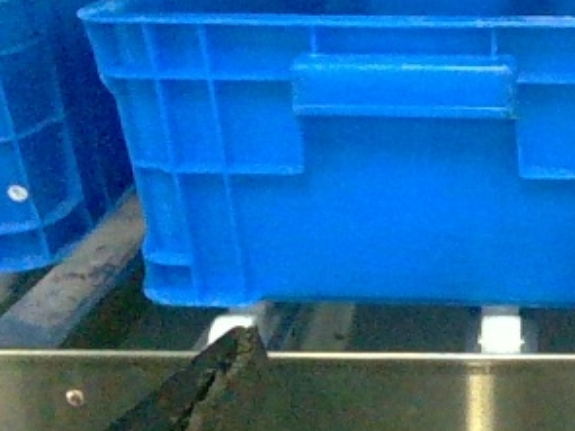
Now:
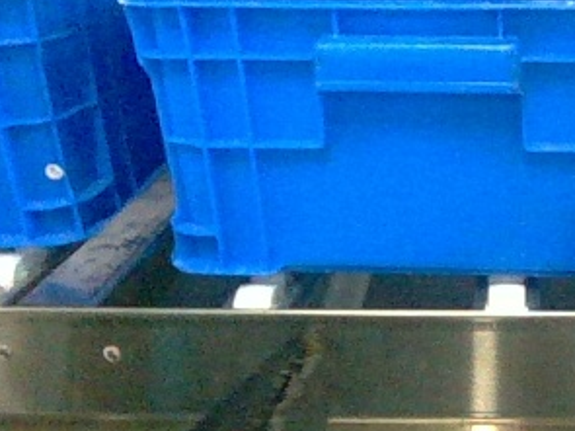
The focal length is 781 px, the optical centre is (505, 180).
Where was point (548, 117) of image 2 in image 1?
[546, 142]
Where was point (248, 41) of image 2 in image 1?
[219, 60]
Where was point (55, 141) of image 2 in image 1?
[18, 161]
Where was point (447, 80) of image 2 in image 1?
[436, 104]
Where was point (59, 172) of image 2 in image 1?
[23, 194]
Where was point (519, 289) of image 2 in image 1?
[514, 321]
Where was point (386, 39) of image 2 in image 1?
[370, 59]
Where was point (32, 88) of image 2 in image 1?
out of view
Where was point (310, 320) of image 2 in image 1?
[289, 364]
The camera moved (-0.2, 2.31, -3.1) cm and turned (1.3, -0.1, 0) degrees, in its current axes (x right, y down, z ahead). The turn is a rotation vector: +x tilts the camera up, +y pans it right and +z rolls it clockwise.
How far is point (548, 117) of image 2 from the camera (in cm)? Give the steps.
In image 1: (546, 142)
Lens distortion: small
Without the rotation = (546, 142) rotated by (-1.3, 0.1, 0) degrees = (547, 160)
Shift in y = 160 - 117 = 43 px
Pixels from centre = 160 - 180 = -20 px
Depth = (focal length · move down - pixels from centre · move ahead) / shift = (781 · 2.31 - (-20) · (-3.1)) / 43 = (1804.11 - 62) / 43 = 1742.11 / 43 = 40.5 cm
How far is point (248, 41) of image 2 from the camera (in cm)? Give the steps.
In image 1: (219, 60)
Lens distortion: small
Without the rotation = (219, 60) rotated by (-1.3, 0.1, 0) degrees = (221, 78)
Shift in y = 78 - 41 = 37 px
Pixels from centre = 78 - 180 = -102 px
Depth = (focal length · move down - pixels from centre · move ahead) / shift = (781 · 2.31 - (-102) · (-3.1)) / 37 = (1804.11 - 316.2) / 37 = 1487.91 / 37 = 40.2 cm
